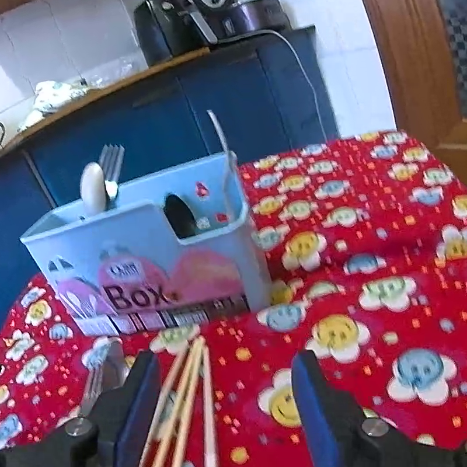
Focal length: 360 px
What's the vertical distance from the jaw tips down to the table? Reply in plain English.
I'd estimate 7 cm.
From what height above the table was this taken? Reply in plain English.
The camera is at 17 cm.
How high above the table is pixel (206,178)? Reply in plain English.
Its height is 9 cm.
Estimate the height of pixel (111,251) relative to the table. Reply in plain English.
Its height is 8 cm.
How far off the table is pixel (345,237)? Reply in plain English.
It's 0 cm up.
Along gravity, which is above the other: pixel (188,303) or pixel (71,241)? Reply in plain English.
It's pixel (71,241).
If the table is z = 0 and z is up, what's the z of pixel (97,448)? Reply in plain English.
It's 11 cm up.
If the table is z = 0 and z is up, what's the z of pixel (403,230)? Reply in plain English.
It's 0 cm up.
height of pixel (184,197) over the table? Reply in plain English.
Its height is 8 cm.
